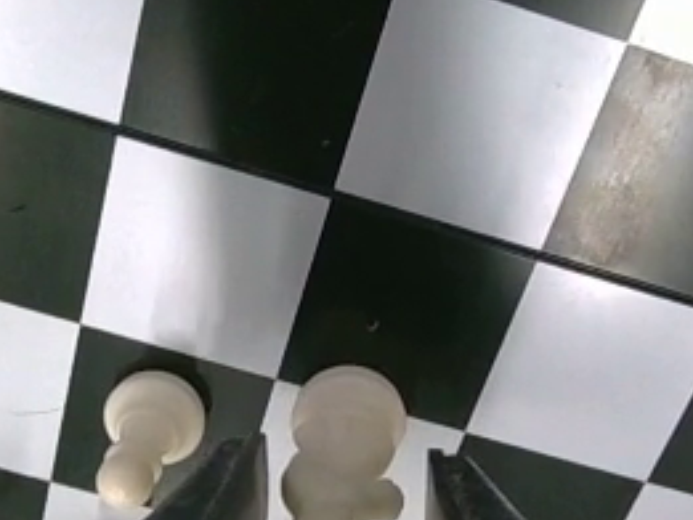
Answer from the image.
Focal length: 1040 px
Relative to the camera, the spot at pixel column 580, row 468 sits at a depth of 17 centimeters.
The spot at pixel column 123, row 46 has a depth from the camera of 14 centimeters.
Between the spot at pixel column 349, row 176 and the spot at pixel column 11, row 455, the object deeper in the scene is the spot at pixel column 11, row 455.
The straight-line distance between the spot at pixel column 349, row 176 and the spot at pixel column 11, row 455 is 8 centimeters.
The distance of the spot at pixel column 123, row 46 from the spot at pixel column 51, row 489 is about 8 centimeters.
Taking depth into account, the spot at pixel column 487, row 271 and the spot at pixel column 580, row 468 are 4 centimeters apart.
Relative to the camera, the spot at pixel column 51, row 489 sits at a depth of 17 centimeters.
